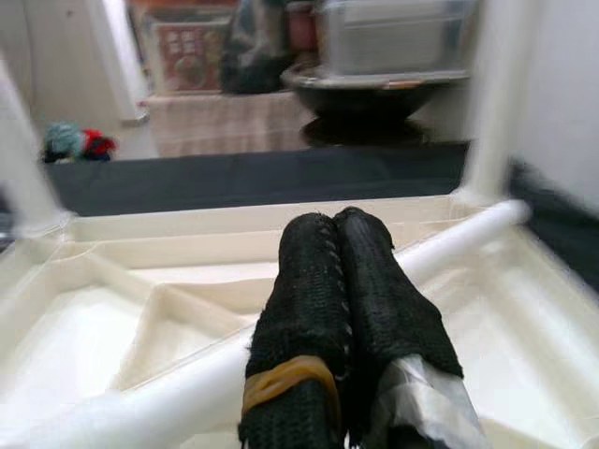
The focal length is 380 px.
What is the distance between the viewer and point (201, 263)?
14.30 inches

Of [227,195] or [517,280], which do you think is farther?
[227,195]

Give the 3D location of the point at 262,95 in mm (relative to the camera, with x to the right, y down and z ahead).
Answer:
(-102, -325, 990)

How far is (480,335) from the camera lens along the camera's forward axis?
0.903 feet

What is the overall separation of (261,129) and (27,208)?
0.720 meters

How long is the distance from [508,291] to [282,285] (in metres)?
0.292

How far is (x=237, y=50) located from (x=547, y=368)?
942mm

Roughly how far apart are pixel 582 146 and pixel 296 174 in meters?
0.351

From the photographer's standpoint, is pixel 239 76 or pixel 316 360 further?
pixel 239 76

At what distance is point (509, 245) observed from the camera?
0.338m

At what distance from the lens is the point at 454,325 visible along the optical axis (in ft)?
0.934

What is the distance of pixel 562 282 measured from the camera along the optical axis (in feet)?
0.945

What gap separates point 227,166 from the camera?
1.948 feet

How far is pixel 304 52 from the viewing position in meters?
1.017

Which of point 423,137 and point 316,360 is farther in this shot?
point 423,137

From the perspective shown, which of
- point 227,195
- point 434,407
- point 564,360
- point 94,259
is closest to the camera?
point 434,407

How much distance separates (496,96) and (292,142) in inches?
29.23

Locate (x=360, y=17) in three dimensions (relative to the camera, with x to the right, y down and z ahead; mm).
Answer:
(102, -353, 658)

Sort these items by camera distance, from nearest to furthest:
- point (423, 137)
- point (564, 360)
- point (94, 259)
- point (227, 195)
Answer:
1. point (564, 360)
2. point (94, 259)
3. point (227, 195)
4. point (423, 137)

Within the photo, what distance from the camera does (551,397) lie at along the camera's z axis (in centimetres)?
22.8

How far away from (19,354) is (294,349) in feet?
1.008

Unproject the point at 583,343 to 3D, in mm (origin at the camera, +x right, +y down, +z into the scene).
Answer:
(185, 81, 250)

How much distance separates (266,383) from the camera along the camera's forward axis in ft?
0.208
